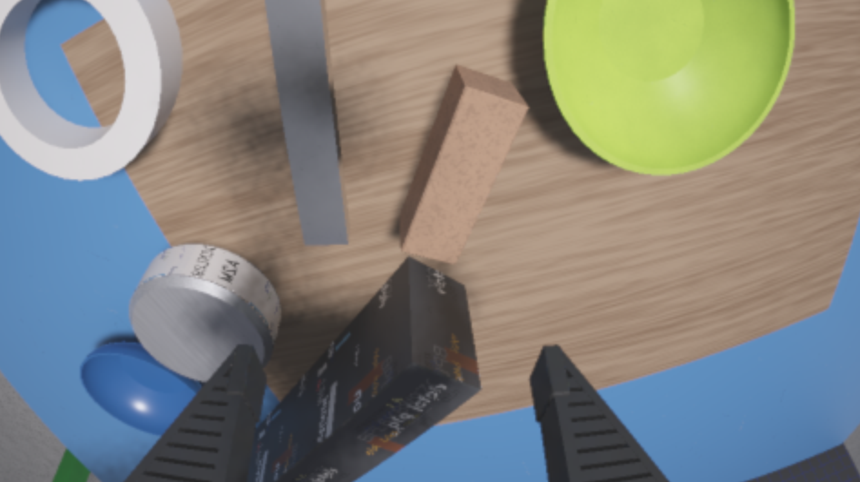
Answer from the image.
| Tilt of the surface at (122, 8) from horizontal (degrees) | 0 |
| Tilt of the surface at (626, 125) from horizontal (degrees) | 40 |
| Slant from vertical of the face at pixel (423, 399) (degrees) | 90 |
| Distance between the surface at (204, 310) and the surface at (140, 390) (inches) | 6.2 |
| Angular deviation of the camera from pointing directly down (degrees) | 36 |
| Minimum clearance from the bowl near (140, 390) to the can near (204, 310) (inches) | 0.3 |
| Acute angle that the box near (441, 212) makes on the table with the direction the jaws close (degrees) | 73 |
